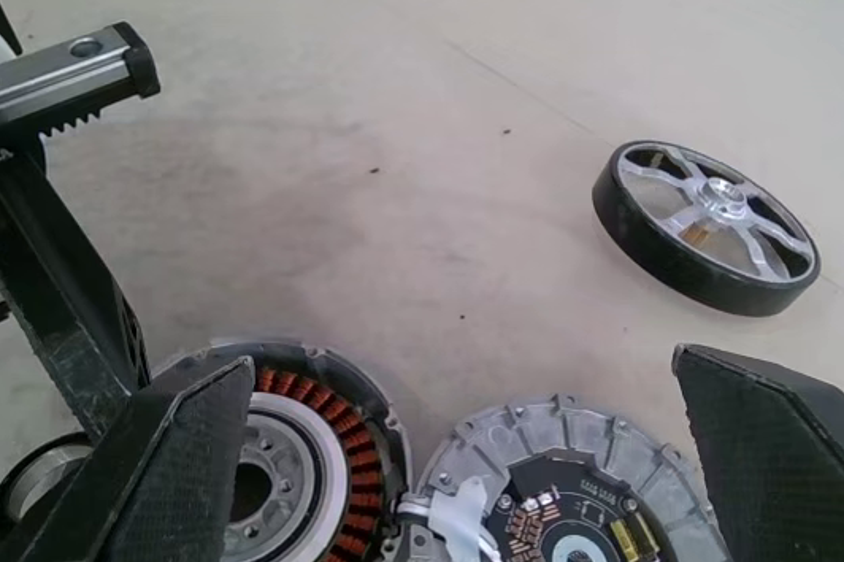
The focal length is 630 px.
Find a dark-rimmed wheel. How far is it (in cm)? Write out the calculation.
Location: (703, 227)
Opposite edges: (608, 165), (799, 292)
Size in the image = sqrt((799 - 608)**2 + (292 - 165)**2) = 229 px
Physical size ~ 8.0 cm
Depth = focal length * physical size / size in the image = 630 * 8.0 / 229 = 22.0 cm
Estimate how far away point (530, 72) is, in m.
0.309
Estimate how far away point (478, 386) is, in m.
0.194
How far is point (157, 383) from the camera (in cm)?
8.3
